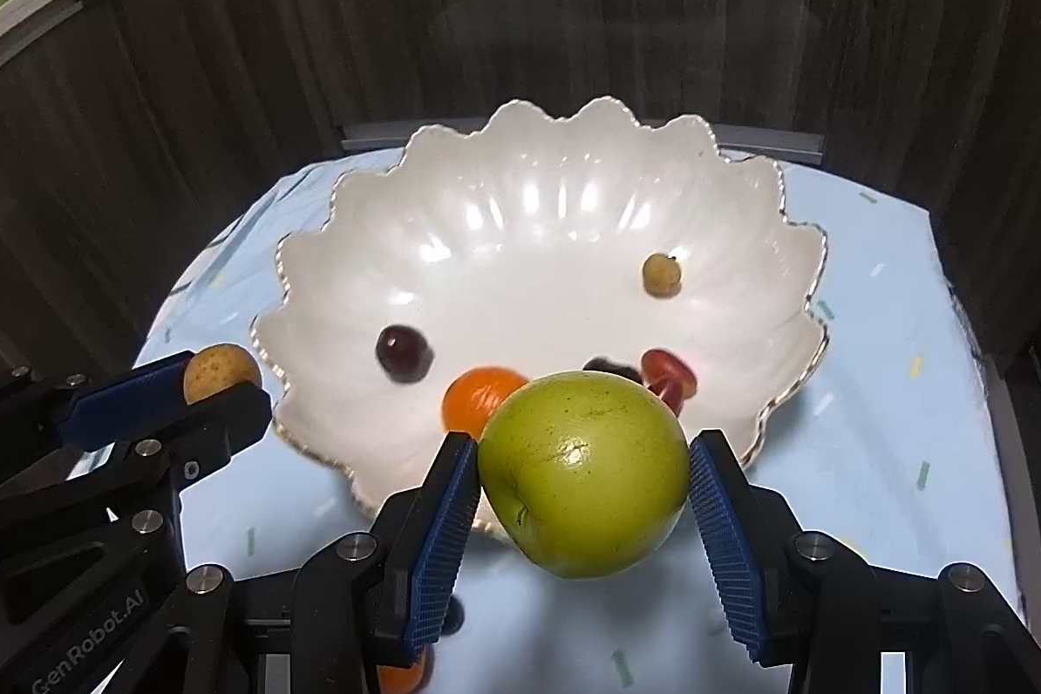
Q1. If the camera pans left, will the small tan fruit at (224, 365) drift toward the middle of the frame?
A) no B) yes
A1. B

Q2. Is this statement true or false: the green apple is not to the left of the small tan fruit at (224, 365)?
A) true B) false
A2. A

